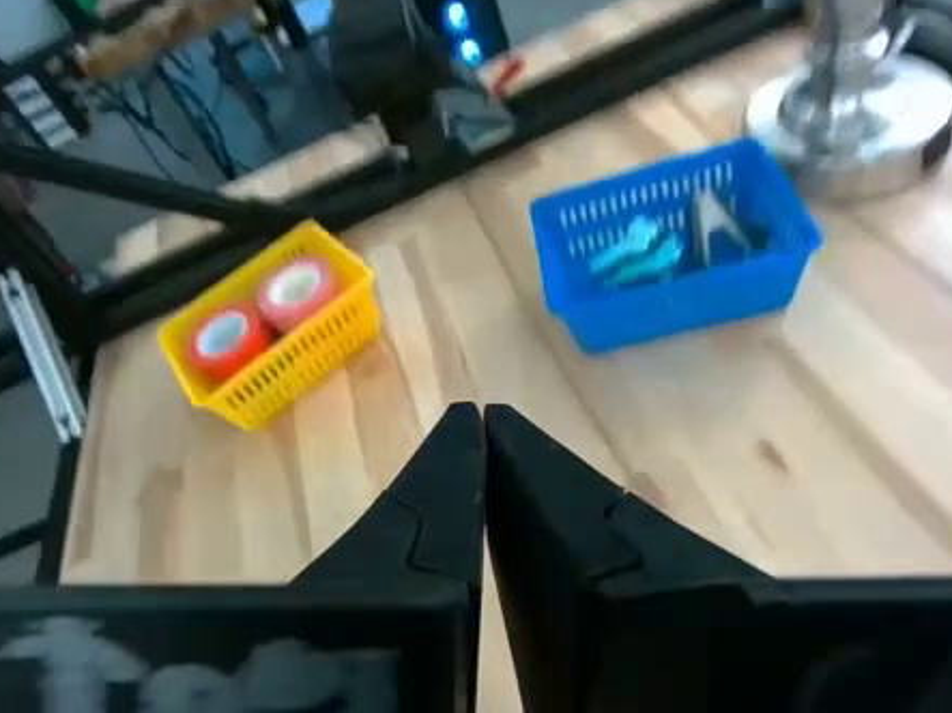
Side to side, the width of the blue bin near (688, 299) is about 154 mm.
The distance between the lens and the yellow bin near (291, 370) is 499 mm.
The blue bin near (688, 299) sits 407 mm from the camera.
